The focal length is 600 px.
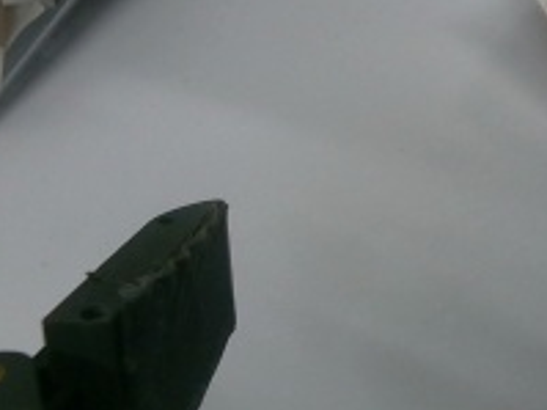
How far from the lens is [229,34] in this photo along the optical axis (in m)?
0.203

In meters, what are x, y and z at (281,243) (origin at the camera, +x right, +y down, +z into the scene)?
(0.003, 0.010, 0.153)

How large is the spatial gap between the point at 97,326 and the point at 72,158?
13.0cm

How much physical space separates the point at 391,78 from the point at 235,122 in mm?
48

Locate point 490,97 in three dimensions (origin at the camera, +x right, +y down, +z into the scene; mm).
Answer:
(61, -30, 161)

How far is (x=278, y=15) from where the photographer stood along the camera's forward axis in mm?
202

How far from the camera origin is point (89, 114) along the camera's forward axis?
0.197 metres

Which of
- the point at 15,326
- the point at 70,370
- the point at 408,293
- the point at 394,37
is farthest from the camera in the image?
the point at 394,37

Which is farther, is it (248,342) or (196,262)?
(248,342)

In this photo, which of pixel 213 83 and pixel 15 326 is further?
pixel 213 83

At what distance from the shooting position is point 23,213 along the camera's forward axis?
180 mm

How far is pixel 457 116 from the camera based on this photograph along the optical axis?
0.524 ft

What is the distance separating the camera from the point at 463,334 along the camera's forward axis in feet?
0.419

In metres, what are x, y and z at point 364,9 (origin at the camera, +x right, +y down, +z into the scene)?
(0.030, -0.064, 0.194)

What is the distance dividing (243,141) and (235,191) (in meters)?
0.017

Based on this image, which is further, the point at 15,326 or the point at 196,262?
the point at 15,326

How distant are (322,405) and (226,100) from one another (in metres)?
0.097

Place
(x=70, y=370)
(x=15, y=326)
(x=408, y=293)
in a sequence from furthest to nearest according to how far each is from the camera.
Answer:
(x=15, y=326) → (x=408, y=293) → (x=70, y=370)

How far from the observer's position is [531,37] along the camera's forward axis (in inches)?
6.67

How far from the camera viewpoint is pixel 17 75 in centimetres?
20.7

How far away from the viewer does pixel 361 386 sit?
0.128m

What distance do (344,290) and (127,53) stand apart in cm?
11.7

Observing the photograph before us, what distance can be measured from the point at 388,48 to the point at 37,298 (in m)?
0.119
